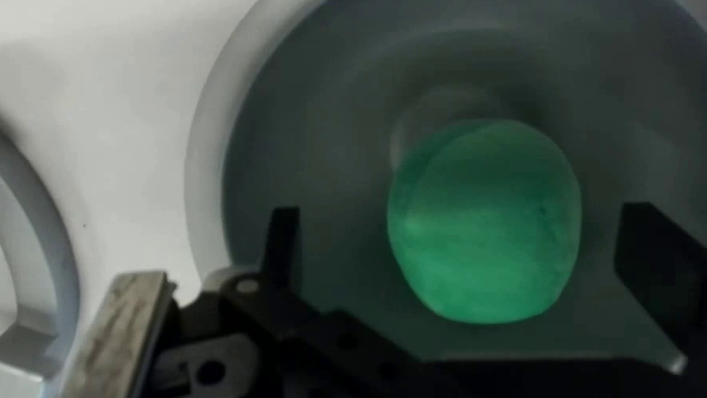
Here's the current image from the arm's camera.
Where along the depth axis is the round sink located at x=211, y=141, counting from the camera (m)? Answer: The round sink located at x=211, y=141 appears at a camera distance of 0.162 m.
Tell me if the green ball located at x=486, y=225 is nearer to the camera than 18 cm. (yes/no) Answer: yes
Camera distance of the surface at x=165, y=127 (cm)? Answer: The surface at x=165, y=127 appears at a camera distance of 16.4 cm.
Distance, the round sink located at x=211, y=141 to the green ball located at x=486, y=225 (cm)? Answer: The estimated distance from the green ball located at x=486, y=225 to the round sink located at x=211, y=141 is 7.8 cm.
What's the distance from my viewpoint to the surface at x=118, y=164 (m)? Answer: The depth of the surface at x=118, y=164 is 0.169 m.
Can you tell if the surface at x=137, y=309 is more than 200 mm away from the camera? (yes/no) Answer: no
